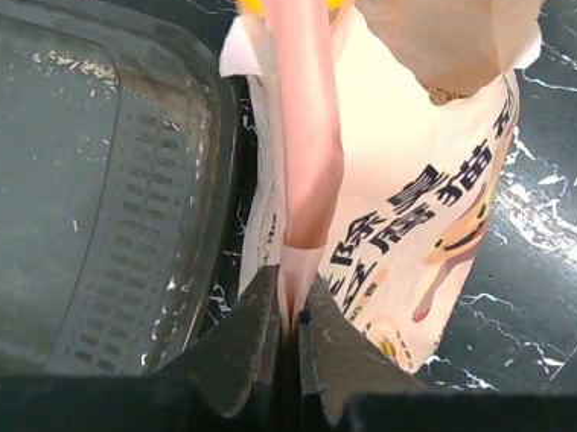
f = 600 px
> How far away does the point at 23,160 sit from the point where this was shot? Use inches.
16.7 in
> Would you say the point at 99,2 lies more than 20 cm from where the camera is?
Yes
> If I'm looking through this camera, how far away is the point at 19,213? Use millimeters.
424 mm
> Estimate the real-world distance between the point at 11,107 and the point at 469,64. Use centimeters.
34.6 cm
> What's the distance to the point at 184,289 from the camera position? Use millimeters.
334 mm
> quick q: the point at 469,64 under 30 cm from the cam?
Yes
